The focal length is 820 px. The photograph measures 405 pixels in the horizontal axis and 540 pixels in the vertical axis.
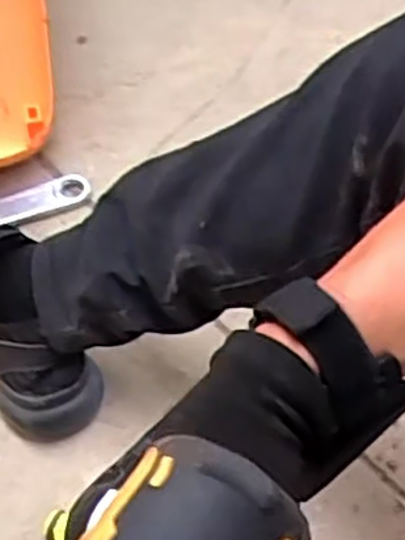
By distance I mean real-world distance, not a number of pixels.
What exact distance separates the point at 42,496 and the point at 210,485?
0.461 m

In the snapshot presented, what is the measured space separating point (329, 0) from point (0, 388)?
2.184 feet

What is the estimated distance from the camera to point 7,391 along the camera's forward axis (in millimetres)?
664

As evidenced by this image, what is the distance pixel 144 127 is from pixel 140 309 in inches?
15.73

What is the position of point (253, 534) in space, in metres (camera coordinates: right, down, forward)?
(0.014, 0.074, 0.221)

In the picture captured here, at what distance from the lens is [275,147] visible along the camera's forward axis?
0.500m

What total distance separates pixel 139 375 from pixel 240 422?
0.445 meters

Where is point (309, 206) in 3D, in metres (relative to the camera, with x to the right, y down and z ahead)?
(0.061, -0.034, 0.486)

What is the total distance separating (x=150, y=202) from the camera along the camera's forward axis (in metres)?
0.570

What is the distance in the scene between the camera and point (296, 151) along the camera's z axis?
19.24 inches

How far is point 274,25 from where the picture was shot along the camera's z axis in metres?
1.041

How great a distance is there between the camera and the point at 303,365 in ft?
1.001

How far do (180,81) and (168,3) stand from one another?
0.465ft

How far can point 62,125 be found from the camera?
3.033 feet

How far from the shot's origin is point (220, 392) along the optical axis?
11.99 inches

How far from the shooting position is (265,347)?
1.011ft

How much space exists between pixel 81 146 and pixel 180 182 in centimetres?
38.7

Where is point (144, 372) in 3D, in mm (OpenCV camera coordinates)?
(-52, 93, 735)
